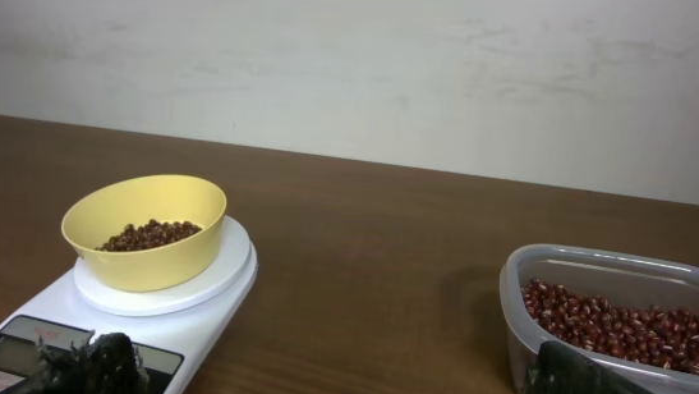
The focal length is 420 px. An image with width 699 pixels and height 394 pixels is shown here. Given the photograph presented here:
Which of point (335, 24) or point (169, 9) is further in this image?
point (169, 9)

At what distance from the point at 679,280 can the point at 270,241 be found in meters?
0.349

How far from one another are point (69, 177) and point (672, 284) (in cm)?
66.9

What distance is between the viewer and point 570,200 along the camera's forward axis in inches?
21.86

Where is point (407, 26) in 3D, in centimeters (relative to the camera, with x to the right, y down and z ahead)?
(7.4, -22.1, 54.3)

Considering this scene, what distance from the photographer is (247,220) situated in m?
0.474

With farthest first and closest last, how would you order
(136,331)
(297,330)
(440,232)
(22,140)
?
(22,140) > (440,232) > (297,330) > (136,331)

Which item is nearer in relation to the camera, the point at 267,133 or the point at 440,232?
the point at 440,232

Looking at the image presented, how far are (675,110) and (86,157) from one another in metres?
0.801

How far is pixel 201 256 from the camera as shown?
12.22 inches

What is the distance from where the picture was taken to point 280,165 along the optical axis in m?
0.615

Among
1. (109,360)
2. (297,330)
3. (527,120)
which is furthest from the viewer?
(527,120)

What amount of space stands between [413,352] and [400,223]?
190 millimetres

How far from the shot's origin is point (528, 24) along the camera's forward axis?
511mm

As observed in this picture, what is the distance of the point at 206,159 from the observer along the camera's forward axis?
623 mm

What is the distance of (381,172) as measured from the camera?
61.0 cm

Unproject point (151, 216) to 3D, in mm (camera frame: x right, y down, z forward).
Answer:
(-181, 18, 374)

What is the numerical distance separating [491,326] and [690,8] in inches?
16.86

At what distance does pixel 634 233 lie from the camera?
0.486 meters

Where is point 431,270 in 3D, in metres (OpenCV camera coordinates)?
(0.080, 0.072, 0.407)

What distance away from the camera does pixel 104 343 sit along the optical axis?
0.082m

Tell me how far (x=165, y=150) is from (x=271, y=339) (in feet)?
1.446

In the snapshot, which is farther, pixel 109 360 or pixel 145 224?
pixel 145 224
